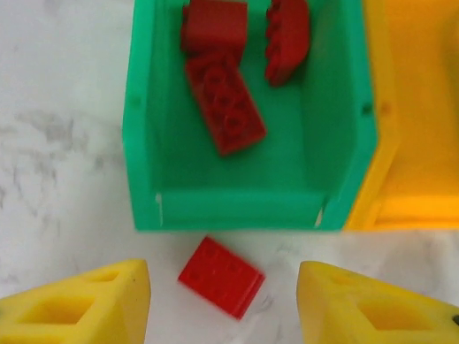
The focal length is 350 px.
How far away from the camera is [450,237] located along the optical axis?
247mm

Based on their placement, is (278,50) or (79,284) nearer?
(79,284)

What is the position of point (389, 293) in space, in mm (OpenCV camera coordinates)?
(34, 26, 74)

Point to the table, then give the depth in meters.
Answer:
(27, 136), 0.225 meters

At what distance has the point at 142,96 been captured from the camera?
16.0 cm

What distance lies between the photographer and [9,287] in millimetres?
204

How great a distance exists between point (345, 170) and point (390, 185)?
8.3 centimetres

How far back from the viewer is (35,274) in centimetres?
20.7

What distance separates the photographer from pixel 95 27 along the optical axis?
248 millimetres

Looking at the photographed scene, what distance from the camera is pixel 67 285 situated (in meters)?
0.075

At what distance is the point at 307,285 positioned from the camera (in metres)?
0.087

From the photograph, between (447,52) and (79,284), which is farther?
(447,52)

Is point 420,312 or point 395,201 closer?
point 420,312

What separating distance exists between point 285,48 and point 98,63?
130mm

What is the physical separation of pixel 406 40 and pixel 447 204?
143mm

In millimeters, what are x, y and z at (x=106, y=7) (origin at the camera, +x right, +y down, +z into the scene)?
(-91, -122, 253)

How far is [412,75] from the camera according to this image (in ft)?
0.883

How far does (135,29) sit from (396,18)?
213 millimetres
